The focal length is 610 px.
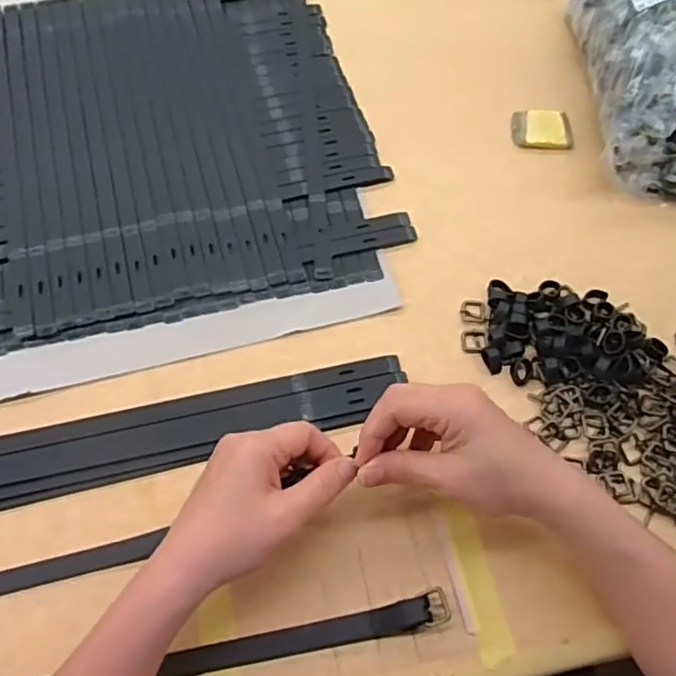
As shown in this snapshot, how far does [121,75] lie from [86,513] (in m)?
0.43

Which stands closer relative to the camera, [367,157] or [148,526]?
[148,526]

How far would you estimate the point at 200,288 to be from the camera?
1.709ft

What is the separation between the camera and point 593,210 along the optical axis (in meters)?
0.56

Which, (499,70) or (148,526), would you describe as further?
(499,70)

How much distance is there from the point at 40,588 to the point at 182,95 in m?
0.45

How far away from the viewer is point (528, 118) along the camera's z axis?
1.999ft

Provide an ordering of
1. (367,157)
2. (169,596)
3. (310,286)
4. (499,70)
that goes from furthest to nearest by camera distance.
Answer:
(499,70) > (367,157) > (310,286) > (169,596)

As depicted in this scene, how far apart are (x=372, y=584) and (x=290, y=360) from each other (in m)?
0.18

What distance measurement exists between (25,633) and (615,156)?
594 mm

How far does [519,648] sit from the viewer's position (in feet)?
1.32

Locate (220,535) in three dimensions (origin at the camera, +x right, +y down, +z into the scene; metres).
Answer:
(-0.066, 0.113, 0.358)

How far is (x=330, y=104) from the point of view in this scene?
24.20 inches

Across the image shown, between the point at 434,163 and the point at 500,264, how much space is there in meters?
0.12

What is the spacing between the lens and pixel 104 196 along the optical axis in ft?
1.84

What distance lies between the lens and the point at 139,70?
627 mm

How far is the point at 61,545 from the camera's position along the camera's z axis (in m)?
0.44

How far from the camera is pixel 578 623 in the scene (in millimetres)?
408

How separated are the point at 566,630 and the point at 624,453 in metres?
0.14

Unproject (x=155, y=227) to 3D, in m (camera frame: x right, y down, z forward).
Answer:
(-0.160, -0.098, 0.547)

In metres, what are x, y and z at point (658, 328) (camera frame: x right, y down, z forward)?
(0.275, -0.009, 0.509)

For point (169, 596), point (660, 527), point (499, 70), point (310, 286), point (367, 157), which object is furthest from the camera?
point (499, 70)

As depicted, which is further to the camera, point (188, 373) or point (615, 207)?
point (615, 207)
